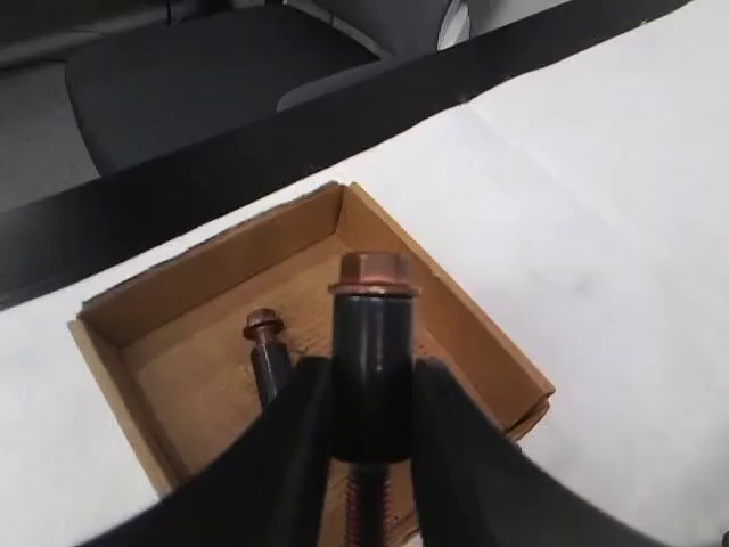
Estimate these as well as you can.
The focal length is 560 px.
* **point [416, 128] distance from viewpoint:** 41 cm
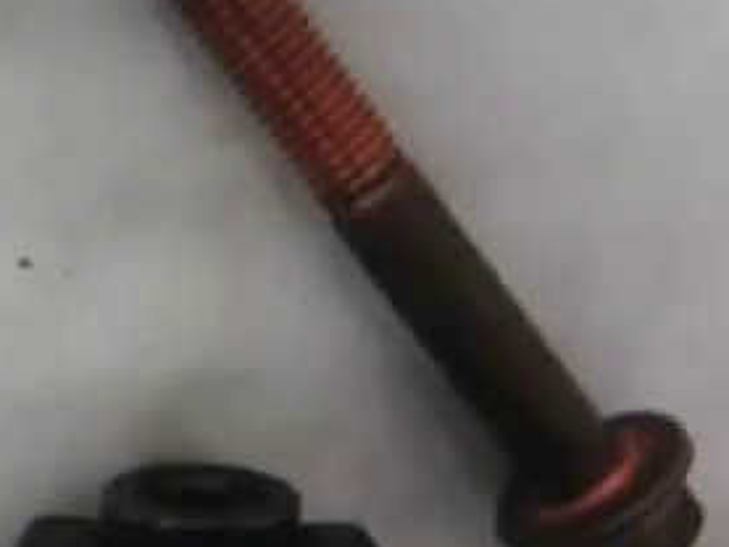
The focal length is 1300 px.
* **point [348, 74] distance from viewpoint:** 13 cm
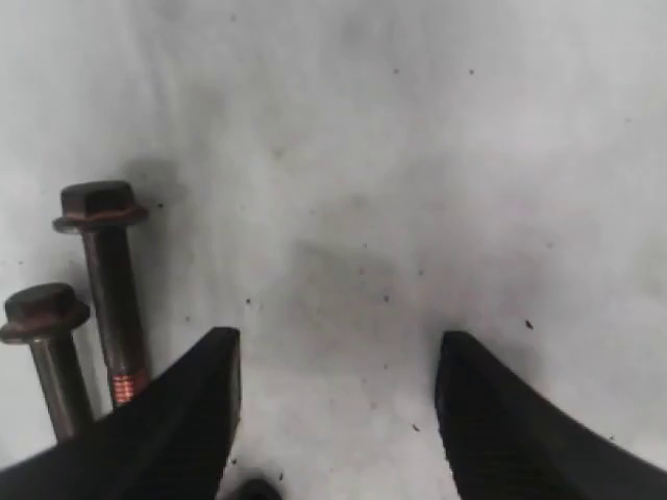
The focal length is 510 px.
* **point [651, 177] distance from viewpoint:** 12 cm
